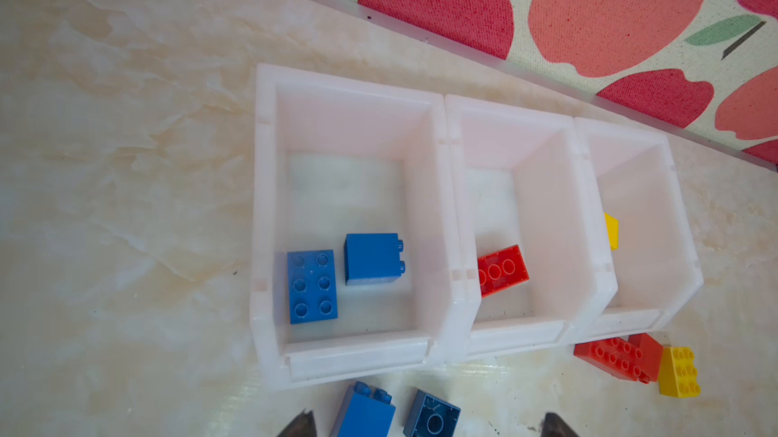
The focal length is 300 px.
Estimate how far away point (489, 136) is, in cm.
25.3
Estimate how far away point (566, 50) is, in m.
0.369
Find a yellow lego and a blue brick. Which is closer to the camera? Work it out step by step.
Yellow lego: at (677, 375), depth ≈ 31.5 cm
Blue brick: at (430, 426), depth ≈ 22.5 cm
Comparison: 22.5 < 31.5
Closer to the camera: blue brick
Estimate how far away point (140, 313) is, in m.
0.197
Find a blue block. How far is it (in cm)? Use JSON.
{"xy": [308, 266], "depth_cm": 21.6}
